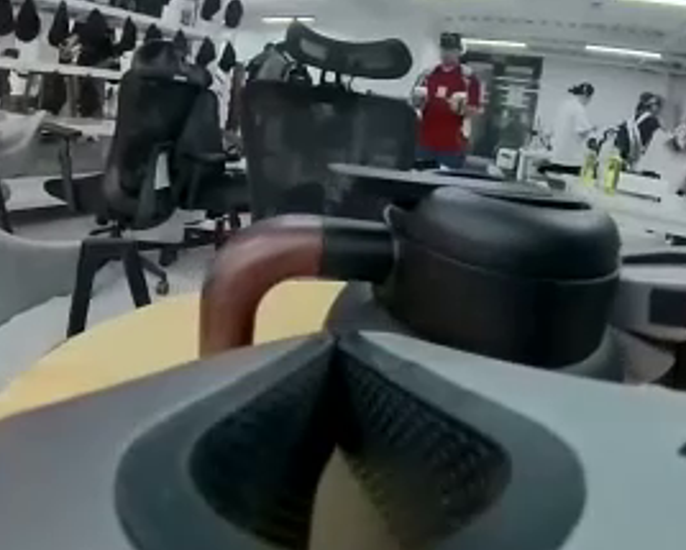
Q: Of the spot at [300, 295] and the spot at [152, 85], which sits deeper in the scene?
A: The spot at [152, 85].
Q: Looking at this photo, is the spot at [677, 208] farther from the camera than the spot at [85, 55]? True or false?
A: False.
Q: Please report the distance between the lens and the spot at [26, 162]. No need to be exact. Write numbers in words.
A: One hundred thirty-three centimetres.
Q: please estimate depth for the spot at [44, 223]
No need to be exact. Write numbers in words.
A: Two hundred nine centimetres.
